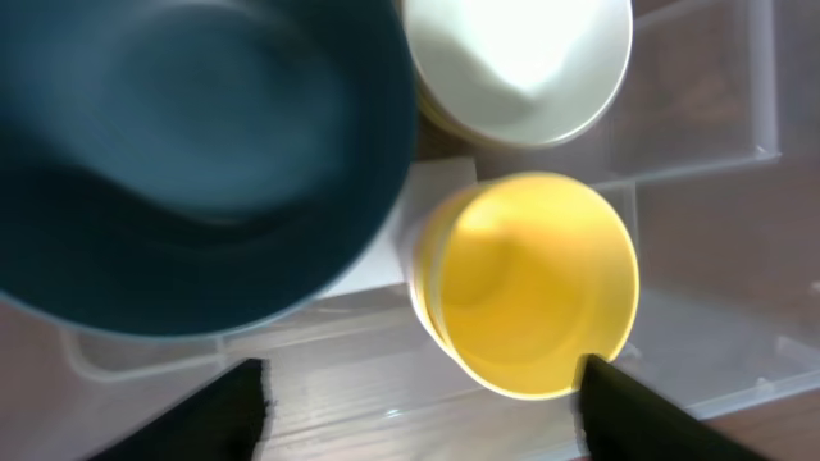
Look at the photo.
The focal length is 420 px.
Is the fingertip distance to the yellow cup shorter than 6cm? no
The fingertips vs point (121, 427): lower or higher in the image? higher
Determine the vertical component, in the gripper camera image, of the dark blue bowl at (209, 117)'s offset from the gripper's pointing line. up by 3.4cm
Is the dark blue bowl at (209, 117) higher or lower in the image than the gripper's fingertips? higher
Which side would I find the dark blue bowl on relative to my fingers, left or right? left
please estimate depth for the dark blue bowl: 20.0cm
